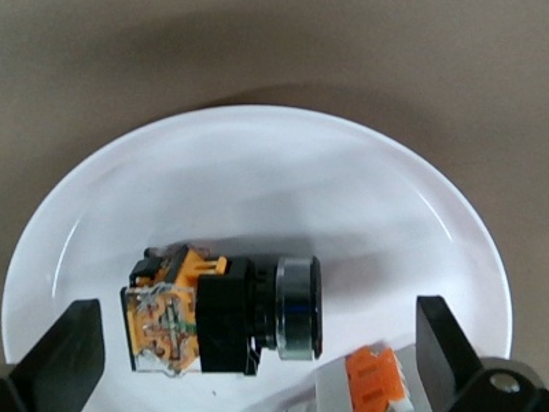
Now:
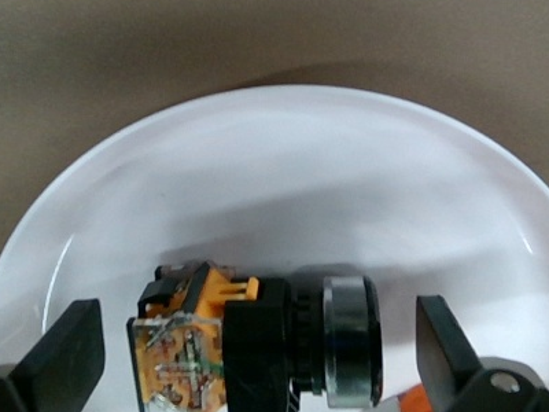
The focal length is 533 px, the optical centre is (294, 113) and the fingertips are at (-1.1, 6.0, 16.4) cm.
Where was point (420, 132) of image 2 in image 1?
[360, 142]
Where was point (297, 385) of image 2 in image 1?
[258, 342]
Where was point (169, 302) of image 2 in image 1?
[154, 276]
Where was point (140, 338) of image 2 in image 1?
[131, 303]
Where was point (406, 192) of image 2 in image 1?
[348, 189]
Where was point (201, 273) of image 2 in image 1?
[181, 254]
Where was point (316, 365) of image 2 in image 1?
[269, 326]
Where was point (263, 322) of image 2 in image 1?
[229, 292]
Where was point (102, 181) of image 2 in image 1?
[100, 179]
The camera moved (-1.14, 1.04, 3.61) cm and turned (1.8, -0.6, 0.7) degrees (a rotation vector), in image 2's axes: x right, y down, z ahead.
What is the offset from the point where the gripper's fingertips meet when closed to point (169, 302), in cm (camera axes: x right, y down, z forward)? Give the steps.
Same point in image 1: (154, 276)
Lens distortion: small
Without the rotation = (154, 276) rotated by (-1.8, 0.6, -0.7) degrees = (161, 296)
Shift in x = 161 - 169 = -8 px, too small to triangulate
Depth by eye ~ 15.4 cm
Right of the camera = (x - centre x) * depth / focal length = (169 - 294) * 15.4 / 533 = -3.6 cm
Down from the camera = (y - centre y) * depth / focal length = (302 - 113) * 15.4 / 533 = 5.5 cm
Offset = (right, down, depth) - fingertips = (-3.6, 5.5, 15.4) - (-1.1, 6.0, 16.4) = (-2.5, -0.5, -1.0) cm
Between the fingers? maybe
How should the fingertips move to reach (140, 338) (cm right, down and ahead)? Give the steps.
Same point in image 1: (131, 303)
Lens distortion: small
Without the rotation = (131, 303) rotated by (-1.8, 0.6, -0.7) degrees = (138, 323)
Shift in y = 323 - 338 = -15 px
Pixels from centre = 323 - 113 = 210 px
Depth = (focal length * move down - pixels from centre * move ahead) / shift = (533 * 1.04 - 210 * 3.61) / (-15) = (554.32 - 758.1) / (-15) = -203.78 / (-15) = 13.6 cm
Right of the camera = (x - centre x) * depth / focal length = (140 - 294) * 13.6 / 533 = -3.9 cm
Down from the camera = (y - centre y) * depth / focal length = (338 - 113) * 13.6 / 533 = 5.7 cm
Offset = (right, down, depth) - fingertips = (-3.9, 5.7, 13.6) - (-1.1, 6.0, 16.4) = (-2.8, -0.3, -2.8) cm
Between the fingers? maybe
